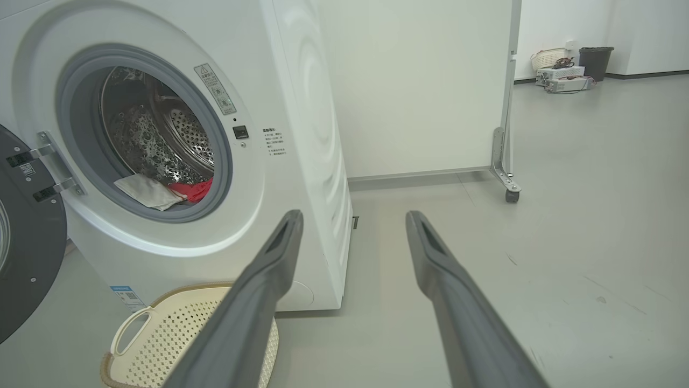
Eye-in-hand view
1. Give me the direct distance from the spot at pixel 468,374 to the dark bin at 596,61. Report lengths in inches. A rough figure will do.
135 inches.
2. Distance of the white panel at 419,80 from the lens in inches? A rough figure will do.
35 inches.
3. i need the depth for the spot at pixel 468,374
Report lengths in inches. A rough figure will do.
2 inches.
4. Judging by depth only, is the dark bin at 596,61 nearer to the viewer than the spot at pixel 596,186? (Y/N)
N.
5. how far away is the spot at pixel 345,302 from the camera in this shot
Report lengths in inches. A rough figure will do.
27 inches.
